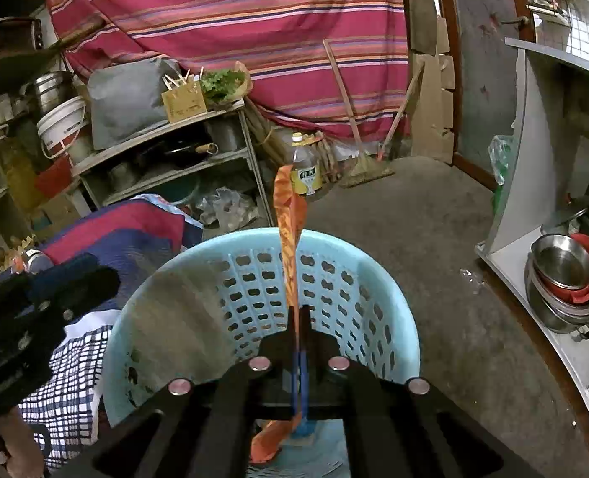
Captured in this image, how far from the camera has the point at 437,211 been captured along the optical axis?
1056 millimetres

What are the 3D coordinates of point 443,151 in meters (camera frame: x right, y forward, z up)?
(0.926, 1.354, 0.551)

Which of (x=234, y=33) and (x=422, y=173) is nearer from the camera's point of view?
(x=234, y=33)

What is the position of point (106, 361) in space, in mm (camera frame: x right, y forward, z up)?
(-156, 153, -100)

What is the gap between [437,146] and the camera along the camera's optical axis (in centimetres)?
137.2

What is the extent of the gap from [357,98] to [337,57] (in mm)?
260

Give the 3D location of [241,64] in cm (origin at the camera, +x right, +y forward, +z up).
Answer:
(-23.3, 92.5, 76.7)

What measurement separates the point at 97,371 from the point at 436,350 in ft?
2.41

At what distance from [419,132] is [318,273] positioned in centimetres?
153.9

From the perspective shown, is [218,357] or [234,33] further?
[234,33]

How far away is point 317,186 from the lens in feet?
4.02

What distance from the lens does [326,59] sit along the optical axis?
1116mm

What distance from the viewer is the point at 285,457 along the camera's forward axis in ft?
0.79

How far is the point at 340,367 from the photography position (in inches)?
3.01

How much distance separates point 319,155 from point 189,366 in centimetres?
113.7

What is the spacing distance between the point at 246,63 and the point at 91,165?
0.84 metres

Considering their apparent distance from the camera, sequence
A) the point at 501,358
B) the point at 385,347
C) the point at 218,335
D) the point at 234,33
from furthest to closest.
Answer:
the point at 234,33
the point at 501,358
the point at 218,335
the point at 385,347

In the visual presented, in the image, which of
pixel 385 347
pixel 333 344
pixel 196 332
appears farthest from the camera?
pixel 196 332

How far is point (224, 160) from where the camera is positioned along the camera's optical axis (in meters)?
0.95

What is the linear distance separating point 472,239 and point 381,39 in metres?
1.14

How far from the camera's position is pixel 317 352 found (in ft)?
0.29

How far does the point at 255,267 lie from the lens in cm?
27.6

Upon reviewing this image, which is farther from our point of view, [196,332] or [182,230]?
[182,230]
